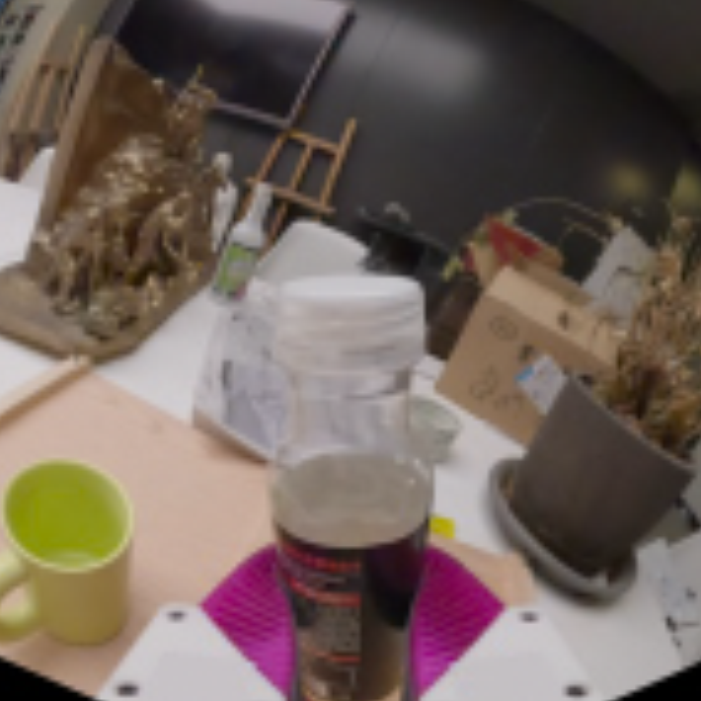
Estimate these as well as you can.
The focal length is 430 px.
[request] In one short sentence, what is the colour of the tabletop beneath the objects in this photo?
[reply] The tabletop is white.
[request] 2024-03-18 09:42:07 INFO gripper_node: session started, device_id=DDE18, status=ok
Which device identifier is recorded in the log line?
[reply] The identifier is DDE18.
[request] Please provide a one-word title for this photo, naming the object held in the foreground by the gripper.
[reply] Bottle
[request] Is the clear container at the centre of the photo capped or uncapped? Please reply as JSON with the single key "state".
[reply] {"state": "capped"}
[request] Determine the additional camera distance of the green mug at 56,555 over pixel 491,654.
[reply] 5.3 in
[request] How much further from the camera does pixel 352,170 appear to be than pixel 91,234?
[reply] 71.2 in
